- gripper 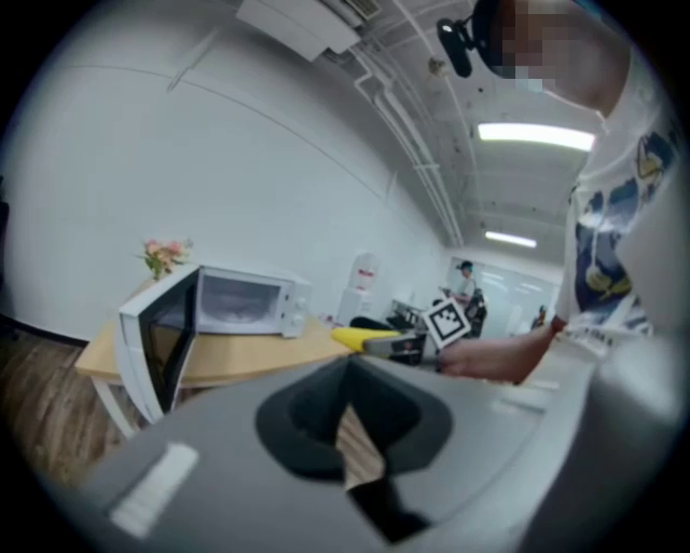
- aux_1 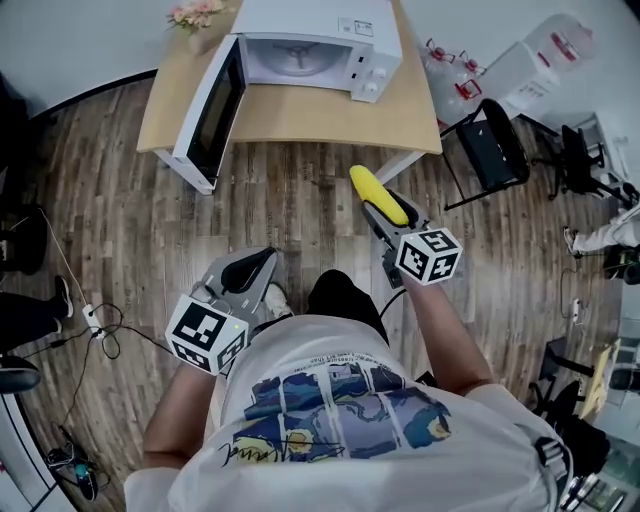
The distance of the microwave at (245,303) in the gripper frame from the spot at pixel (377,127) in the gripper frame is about 265cm.
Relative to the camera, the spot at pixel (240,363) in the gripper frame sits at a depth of 41cm.
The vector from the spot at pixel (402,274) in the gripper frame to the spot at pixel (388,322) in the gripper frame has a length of 100cm.
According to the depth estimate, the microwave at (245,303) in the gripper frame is 71cm from the camera.
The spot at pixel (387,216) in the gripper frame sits 232cm from the camera.
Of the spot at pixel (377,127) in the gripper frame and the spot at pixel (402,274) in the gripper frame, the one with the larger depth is the spot at pixel (402,274) in the gripper frame.
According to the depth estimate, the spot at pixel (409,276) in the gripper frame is 327cm from the camera.
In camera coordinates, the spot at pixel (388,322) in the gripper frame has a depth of 259cm.
